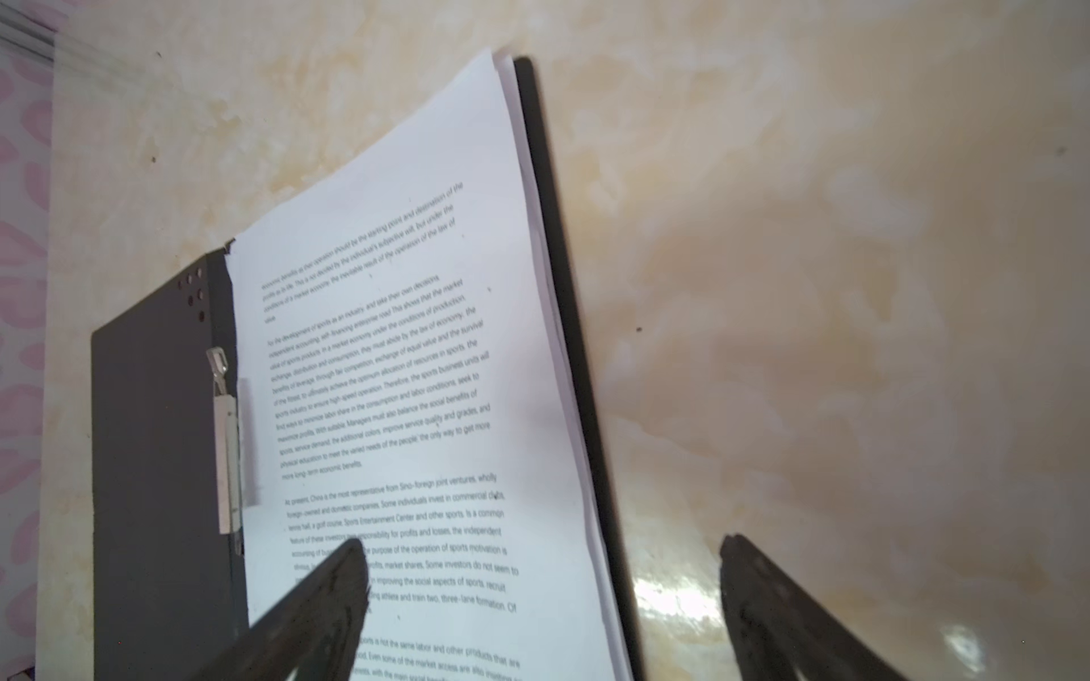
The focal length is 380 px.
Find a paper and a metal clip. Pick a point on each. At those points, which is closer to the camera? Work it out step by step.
Paper: at (410, 445), depth ≈ 17.3 cm
Metal clip: at (229, 492), depth ≈ 20.8 cm
Depths: 17.3 < 20.8
Answer: paper
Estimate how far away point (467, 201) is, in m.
0.166
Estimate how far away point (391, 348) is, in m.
0.182
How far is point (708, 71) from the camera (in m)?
0.127
